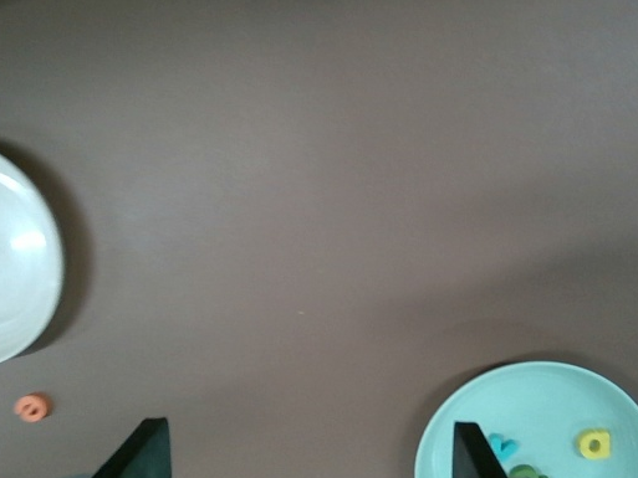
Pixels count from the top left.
Q1. Say which is more distant from the camera: the spot at pixel (78, 353) or the spot at pixel (575, 412).
A1. That would be the spot at pixel (78, 353).

Q2. Give me the direct distance from the spot at pixel (149, 61) to the spot at pixel (508, 229). Use cm.
A2. The distance is about 32.1 centimetres.

Q3. What's the camera's distance to the spot at pixel (509, 474), in cm?
A3. 39.7 centimetres.

Q4. Work out how far the spot at pixel (509, 474) is from the spot at pixel (438, 71). Use cm.
A4. It comes to 34.4 centimetres.

